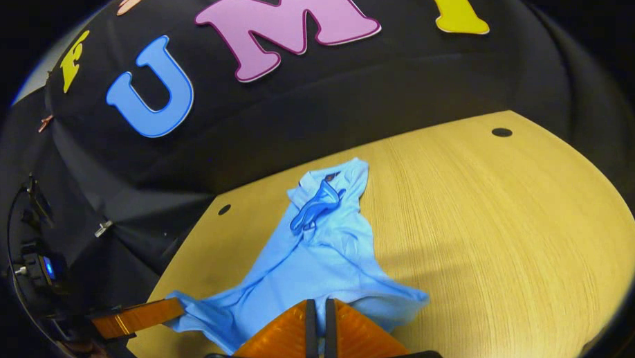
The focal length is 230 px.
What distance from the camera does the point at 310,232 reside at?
356mm

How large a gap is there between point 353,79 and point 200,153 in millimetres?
495

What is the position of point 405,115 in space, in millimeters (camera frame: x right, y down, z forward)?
(231, -199, 539)

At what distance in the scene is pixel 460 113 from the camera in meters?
0.511

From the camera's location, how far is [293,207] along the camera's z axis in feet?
1.569

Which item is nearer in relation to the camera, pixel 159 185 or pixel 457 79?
pixel 457 79

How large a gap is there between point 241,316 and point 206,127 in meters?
0.534

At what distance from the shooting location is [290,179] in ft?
2.059

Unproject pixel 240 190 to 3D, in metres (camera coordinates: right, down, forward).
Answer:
(-0.267, 0.042, 0.733)

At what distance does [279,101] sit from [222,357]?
55.3 cm

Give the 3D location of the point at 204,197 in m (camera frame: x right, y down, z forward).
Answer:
(-0.442, 0.069, 0.784)

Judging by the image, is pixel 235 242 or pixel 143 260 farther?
pixel 143 260

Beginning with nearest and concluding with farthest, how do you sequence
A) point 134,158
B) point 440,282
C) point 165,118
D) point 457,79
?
point 440,282 → point 457,79 → point 165,118 → point 134,158

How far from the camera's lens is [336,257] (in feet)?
0.973

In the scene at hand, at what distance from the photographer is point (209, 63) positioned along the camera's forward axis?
0.425m

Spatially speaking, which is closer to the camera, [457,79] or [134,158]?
[457,79]

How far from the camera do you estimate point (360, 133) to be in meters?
0.593

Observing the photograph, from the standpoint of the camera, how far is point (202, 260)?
44.8 centimetres

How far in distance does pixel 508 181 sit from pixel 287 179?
21.46 inches

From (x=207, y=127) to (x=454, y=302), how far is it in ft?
2.200

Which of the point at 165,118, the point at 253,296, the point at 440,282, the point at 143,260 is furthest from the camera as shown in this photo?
the point at 143,260

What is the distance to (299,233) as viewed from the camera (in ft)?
1.202

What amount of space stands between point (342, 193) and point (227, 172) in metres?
0.442
